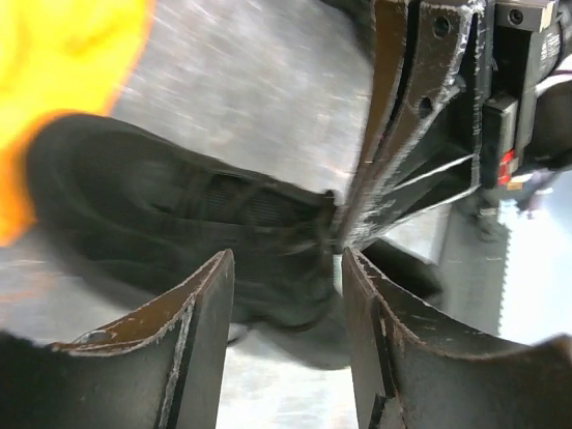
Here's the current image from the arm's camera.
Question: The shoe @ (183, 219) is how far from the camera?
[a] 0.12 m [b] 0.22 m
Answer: b

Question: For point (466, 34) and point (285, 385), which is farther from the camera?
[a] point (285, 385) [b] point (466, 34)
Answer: a

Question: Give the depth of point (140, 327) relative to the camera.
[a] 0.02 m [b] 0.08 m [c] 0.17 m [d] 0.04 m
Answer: b

